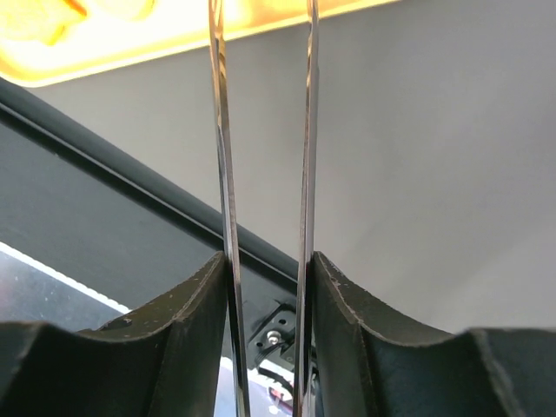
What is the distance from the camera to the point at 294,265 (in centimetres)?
30.4

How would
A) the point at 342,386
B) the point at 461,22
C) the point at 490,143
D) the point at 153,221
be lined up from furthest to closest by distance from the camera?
the point at 153,221 > the point at 490,143 > the point at 461,22 > the point at 342,386

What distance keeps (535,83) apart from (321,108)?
12.8cm

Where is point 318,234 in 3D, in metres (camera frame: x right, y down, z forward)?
(0.032, 0.019, 0.274)

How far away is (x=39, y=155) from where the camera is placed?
0.875 ft

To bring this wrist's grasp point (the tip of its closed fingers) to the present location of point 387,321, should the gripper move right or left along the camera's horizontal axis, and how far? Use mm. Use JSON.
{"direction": "right", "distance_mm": 28}

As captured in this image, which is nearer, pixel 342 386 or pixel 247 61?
pixel 342 386

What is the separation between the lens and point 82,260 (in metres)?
0.31

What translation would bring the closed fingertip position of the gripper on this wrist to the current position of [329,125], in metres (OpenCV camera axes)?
(0.039, -0.078, 0.080)

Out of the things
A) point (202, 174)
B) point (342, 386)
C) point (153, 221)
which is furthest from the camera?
point (153, 221)

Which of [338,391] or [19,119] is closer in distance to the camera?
[338,391]

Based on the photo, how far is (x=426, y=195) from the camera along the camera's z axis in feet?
0.81

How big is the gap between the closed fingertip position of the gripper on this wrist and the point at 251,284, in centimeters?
16.5

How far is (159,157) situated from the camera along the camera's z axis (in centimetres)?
25.8

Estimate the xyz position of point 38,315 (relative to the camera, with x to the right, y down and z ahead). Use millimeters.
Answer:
(-257, 112, 361)

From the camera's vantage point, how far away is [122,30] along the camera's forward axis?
0.21m

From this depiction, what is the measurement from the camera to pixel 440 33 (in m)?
0.20

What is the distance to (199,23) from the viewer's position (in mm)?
205

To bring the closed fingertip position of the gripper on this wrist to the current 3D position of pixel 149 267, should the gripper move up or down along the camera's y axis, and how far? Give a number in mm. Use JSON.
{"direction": "down", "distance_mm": 30}

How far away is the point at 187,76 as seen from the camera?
225 millimetres

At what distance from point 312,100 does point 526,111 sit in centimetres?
13.4

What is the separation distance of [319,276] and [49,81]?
0.23 m

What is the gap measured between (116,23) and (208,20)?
0.06 m

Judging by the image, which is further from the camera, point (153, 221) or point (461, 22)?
point (153, 221)

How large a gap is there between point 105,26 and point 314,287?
0.681ft

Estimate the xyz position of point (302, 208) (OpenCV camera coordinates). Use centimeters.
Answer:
(1.9, -0.2, 26.2)

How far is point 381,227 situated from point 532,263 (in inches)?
4.84
